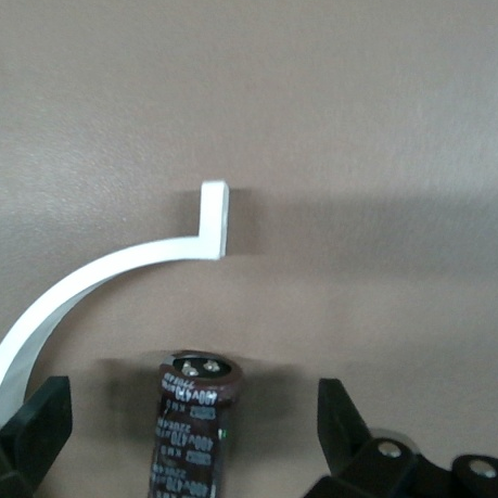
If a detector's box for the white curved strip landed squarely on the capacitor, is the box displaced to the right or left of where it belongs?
Right
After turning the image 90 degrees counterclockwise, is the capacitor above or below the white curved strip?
Above
